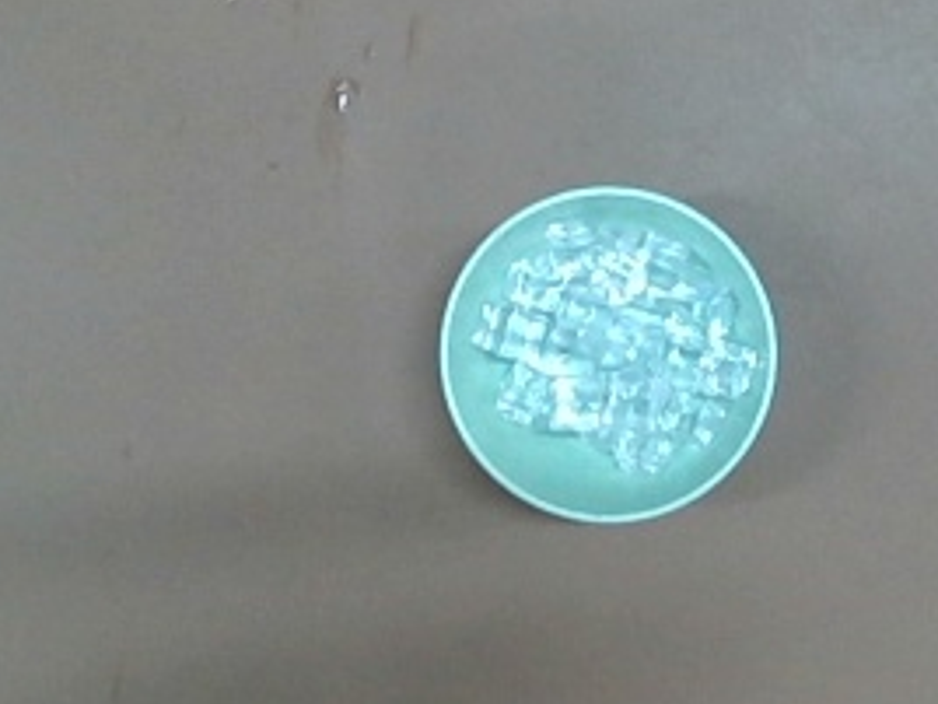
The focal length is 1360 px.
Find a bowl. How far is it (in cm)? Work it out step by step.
Location: (561, 474)
Edge pixels: (489, 235), (726, 473)
Span in pixels = √((726 - 489)² + (473 - 235)²) = 336 px
Physical span ≈ 13.7 cm
Depth = focal length × physical span / span in pixels = 1360 × 13.7 / 336 = 55.5 cm
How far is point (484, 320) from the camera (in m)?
0.56
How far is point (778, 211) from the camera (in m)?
0.59
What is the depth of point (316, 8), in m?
0.58
